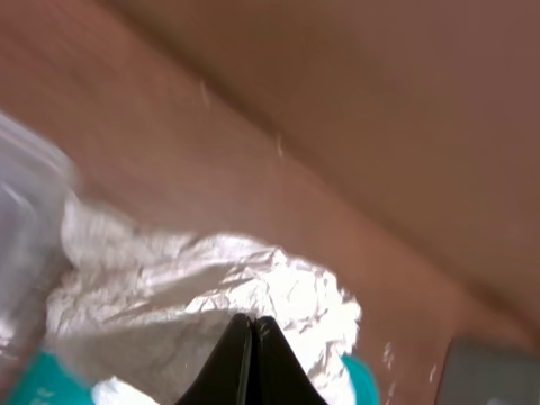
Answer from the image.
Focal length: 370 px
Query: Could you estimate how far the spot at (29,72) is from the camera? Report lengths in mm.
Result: 301 mm.
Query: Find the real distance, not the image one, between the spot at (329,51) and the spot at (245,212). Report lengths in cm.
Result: 16.7 cm.
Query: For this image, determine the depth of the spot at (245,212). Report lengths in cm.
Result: 36.6 cm.
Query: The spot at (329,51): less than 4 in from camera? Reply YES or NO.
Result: NO.
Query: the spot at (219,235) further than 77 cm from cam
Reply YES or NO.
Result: NO.
